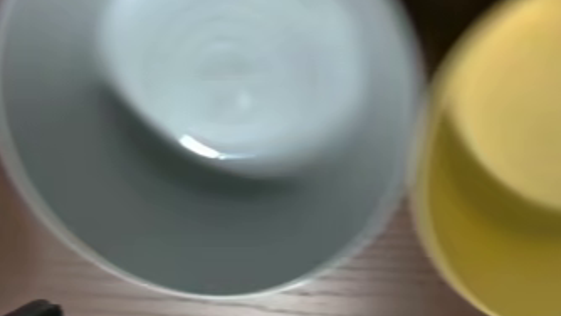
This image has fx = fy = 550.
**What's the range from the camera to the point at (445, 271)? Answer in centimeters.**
17.1

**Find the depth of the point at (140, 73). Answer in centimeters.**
19.6

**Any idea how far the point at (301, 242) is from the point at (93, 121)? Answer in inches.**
3.5

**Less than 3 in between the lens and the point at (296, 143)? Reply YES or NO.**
NO

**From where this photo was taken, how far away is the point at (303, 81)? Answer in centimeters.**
19.3

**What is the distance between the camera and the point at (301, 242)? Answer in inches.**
7.1

